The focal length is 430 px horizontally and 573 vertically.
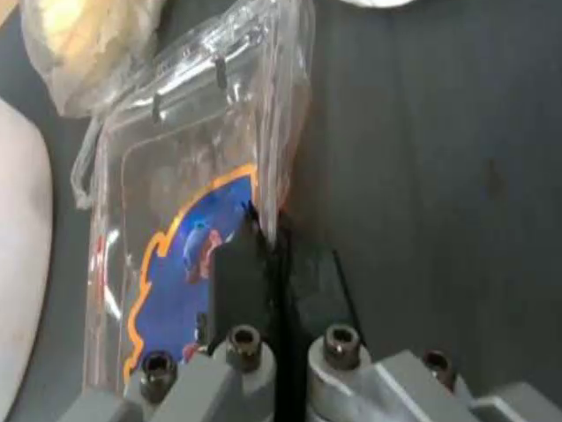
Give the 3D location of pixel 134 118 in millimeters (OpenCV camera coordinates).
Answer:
(-70, -33, 199)

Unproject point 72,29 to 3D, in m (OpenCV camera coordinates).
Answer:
(-0.109, -0.071, 0.215)

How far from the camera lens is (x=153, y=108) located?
19.2cm

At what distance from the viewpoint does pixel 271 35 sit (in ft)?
0.504

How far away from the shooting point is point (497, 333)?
11.4 centimetres

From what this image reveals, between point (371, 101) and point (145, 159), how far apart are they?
102mm

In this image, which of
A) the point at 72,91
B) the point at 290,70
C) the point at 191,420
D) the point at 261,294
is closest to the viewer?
the point at 191,420

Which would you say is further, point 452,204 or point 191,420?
point 452,204

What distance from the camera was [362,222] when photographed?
0.138 metres

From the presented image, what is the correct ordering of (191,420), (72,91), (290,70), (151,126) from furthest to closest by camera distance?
(72,91) > (151,126) > (290,70) > (191,420)

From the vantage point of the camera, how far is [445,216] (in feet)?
0.415

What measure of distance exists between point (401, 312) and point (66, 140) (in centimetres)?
24.0

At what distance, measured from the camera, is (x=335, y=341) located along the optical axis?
0.093m

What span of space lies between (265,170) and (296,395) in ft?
0.191

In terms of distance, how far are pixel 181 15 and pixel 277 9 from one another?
0.082 metres

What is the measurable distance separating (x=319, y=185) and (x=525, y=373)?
0.228 feet

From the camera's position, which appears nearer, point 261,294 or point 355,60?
point 261,294

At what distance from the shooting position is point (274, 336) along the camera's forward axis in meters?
0.102

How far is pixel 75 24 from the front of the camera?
21.4 centimetres

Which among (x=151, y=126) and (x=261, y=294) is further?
(x=151, y=126)

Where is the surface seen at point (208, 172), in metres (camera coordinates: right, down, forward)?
(-0.028, -0.011, 0.164)

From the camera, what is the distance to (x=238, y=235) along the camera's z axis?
12.6 cm

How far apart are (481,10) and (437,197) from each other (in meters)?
0.043
